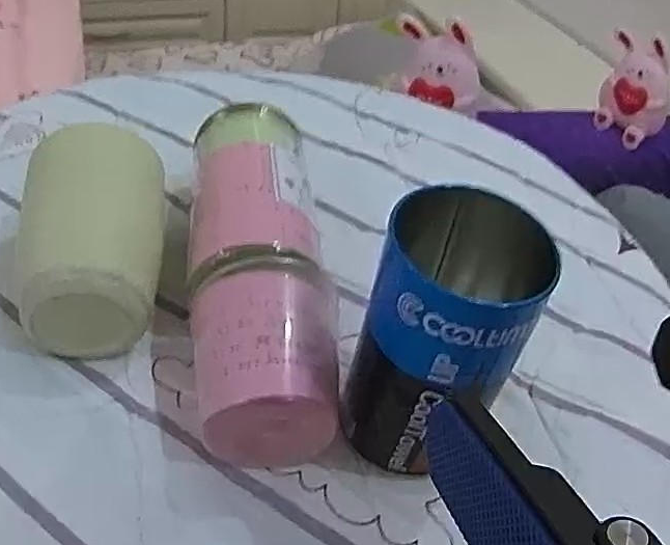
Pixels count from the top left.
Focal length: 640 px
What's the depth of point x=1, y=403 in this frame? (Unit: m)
0.259m
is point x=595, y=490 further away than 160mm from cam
yes
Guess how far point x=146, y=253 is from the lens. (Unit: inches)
11.5in
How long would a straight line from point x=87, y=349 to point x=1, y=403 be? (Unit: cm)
4.9cm
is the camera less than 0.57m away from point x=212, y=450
yes
